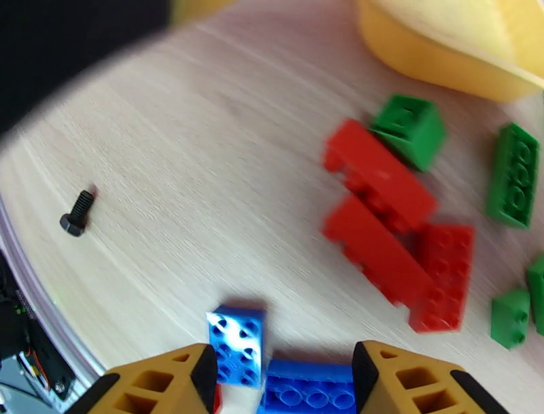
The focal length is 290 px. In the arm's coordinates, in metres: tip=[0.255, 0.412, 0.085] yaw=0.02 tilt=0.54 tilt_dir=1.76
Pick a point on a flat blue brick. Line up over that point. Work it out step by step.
Flat blue brick: pixel (309, 393)
Going straight down, the gripper lands at: (298, 303)
Error right in the image: about 0.008 m
Error up in the image: about -0.053 m
Image right, in the arm's axes = (cos(yaw), sin(yaw)) = (cos(0.02), sin(0.02)) = (1.000, 0.020)
Image up, in the arm's axes = (-sin(yaw), cos(yaw)) = (-0.020, 1.000)
Move = error right * image right + error up * image up = 0.008 * (1.000, 0.020) + (-0.053) * (-0.020, 1.000) = (0.009, -0.053) m
Target = tip + move = (0.255, 0.412) + (0.009, -0.053) = (0.264, 0.359) m
Distance to move = sqrt(0.009^2 + (-0.053)^2) = 0.054 m
Lined up before moving (within 0.02 m)? 0.054 >= 0.02, so no
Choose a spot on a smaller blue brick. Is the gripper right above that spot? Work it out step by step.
Smaller blue brick: pixel (234, 344)
Going straight down, the gripper lands at: (298, 303)
Error right in the image: about -0.036 m
Error up in the image: about -0.022 m
Image right, in the arm's axes = (cos(yaw), sin(yaw)) = (cos(0.02), sin(0.02)) = (1.000, 0.020)
Image up, in the arm's axes = (-sin(yaw), cos(yaw)) = (-0.020, 1.000)
Move = error right * image right + error up * image up = -0.036 * (1.000, 0.020) + (-0.022) * (-0.020, 1.000) = (-0.036, -0.023) m
Target = tip + move = (0.255, 0.412) + (-0.036, -0.023) = (0.219, 0.389) m
Distance to move = sqrt((-0.036)^2 + (-0.023)^2) = 0.043 m
Lined up (within 0.02 m)? 0.043 >= 0.02, so no
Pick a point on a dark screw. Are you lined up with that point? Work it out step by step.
Dark screw: pixel (76, 215)
Going straight down, the gripper lands at: (298, 303)
Error right in the image: about -0.166 m
Error up in the image: about 0.054 m
Image right, in the arm's axes = (cos(yaw), sin(yaw)) = (cos(0.02), sin(0.02)) = (1.000, 0.020)
Image up, in the arm's axes = (-sin(yaw), cos(yaw)) = (-0.020, 1.000)
Move = error right * image right + error up * image up = -0.166 * (1.000, 0.020) + 0.054 * (-0.020, 1.000) = (-0.167, 0.051) m
Target = tip + move = (0.255, 0.412) + (-0.167, 0.051) = (0.088, 0.463) m
Distance to move = sqrt((-0.167)^2 + 0.051^2) = 0.175 m
Lined up (within 0.02 m)? 0.175 >= 0.02, so no
